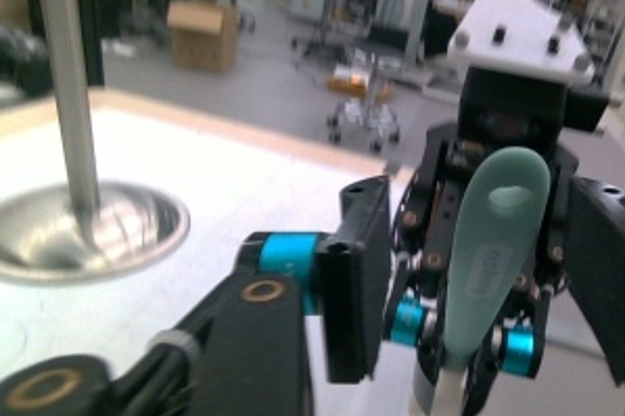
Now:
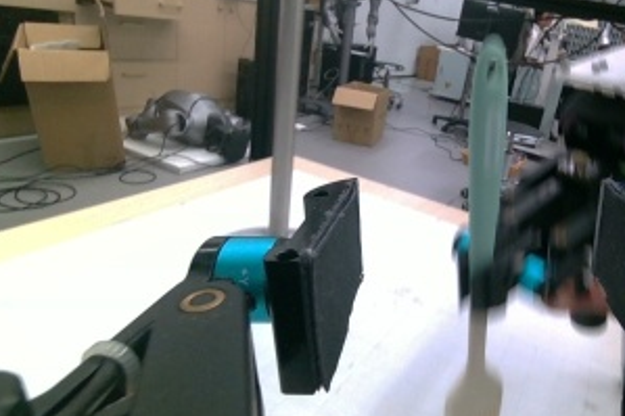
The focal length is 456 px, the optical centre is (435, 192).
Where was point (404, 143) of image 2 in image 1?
[261, 69]
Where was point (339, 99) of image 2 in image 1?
[175, 20]
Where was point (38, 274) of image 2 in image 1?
out of view
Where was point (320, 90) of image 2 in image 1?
[151, 7]
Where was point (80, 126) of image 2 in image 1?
out of view
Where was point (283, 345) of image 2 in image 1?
on the gripper
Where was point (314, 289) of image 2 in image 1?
on the gripper
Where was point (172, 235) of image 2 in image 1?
out of view
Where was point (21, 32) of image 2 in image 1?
out of view
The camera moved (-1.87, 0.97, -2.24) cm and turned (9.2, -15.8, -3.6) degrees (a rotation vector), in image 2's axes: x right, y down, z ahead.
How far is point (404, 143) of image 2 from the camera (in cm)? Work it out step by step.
Same point in image 1: (261, 69)
Lens distortion: small
Without the rotation = (261, 69) rotated by (-9.2, 15.8, 3.6) degrees = (403, 144)
Shift in x = 403 − 404 = -1 px, too small to triangulate
Depth ≈ 336.0 cm
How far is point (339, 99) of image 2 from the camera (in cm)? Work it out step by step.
Same point in image 1: (175, 20)
Lens distortion: small
Without the rotation = (175, 20) rotated by (-9.2, 15.8, 3.6) degrees = (337, 103)
Shift in y = 103 − 99 = 4 px, too small to triangulate
Depth ≈ 300.8 cm
